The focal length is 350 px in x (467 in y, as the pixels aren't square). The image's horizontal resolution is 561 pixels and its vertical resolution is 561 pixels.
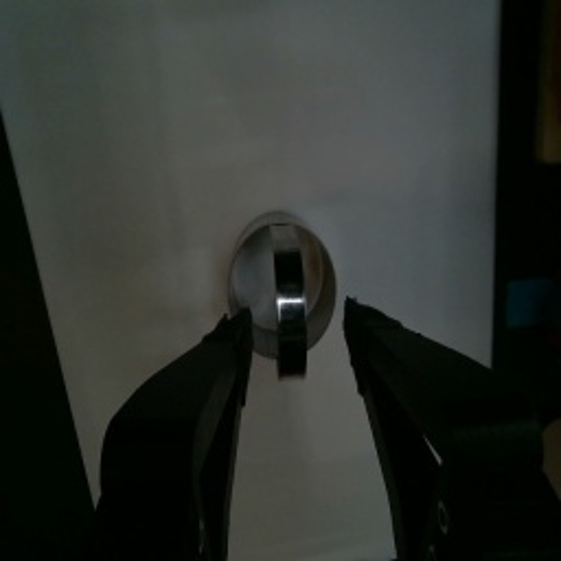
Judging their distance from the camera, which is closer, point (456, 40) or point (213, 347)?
point (213, 347)

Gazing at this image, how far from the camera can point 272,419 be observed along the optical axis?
21.4 centimetres

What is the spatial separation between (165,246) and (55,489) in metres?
0.131

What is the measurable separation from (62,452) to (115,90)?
15.8cm

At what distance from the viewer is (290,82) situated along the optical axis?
0.185 meters

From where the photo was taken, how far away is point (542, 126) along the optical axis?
8.07 inches

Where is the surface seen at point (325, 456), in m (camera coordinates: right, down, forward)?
(0.028, 0.086, 0.221)

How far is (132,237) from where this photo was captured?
188mm

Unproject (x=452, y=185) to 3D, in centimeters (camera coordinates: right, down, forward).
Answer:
(10.1, -4.2, 20.3)

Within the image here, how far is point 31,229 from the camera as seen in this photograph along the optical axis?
0.596 ft

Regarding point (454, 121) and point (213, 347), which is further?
point (454, 121)

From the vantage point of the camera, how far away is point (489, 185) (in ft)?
0.677

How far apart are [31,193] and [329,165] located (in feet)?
0.524

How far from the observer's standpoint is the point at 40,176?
178mm

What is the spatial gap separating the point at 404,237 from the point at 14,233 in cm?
21.6

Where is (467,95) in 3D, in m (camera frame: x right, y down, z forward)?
(0.107, -0.079, 0.197)

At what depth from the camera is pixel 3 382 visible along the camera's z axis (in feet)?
0.629

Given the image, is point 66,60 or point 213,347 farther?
point 66,60

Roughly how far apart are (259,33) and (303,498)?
211 mm

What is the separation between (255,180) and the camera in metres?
0.191
